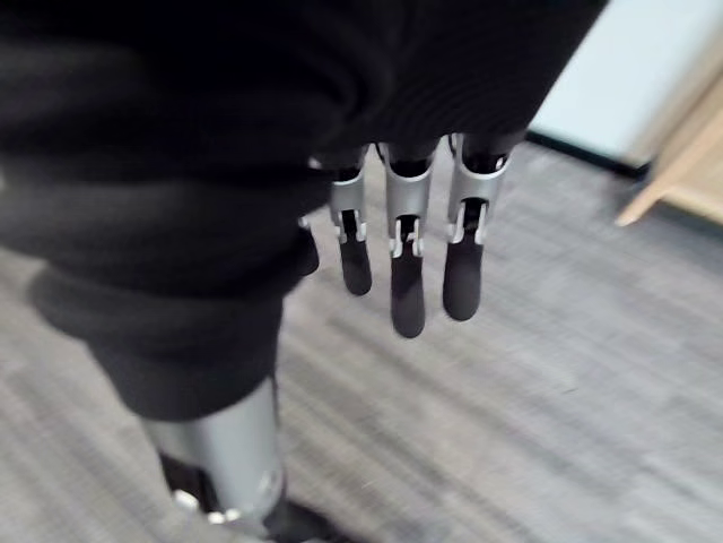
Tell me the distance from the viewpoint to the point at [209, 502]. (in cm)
around 11.4 centimeters

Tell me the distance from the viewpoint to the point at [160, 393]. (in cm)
around 8.7 centimeters

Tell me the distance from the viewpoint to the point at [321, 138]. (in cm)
around 6.2 centimeters

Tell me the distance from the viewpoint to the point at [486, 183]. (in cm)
around 12.1 centimeters

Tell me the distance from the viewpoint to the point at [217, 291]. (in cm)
around 7.3 centimeters

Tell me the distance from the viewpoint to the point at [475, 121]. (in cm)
around 7.9 centimeters

